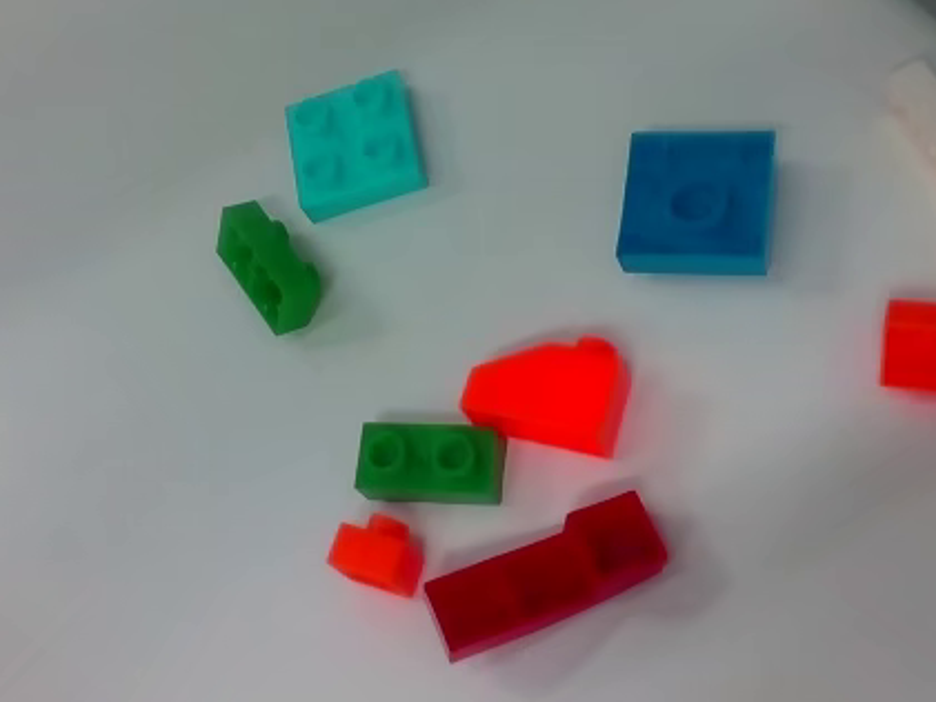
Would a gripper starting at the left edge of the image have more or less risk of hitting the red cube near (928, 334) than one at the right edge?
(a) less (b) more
(a) less
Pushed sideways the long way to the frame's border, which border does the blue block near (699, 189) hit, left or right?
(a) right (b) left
(b) left
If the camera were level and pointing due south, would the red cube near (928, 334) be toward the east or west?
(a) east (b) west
(b) west
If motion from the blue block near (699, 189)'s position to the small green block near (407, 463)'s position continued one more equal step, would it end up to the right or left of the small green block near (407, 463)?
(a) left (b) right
(a) left
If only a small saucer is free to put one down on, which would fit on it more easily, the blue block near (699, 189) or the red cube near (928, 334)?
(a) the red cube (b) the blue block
(a) the red cube
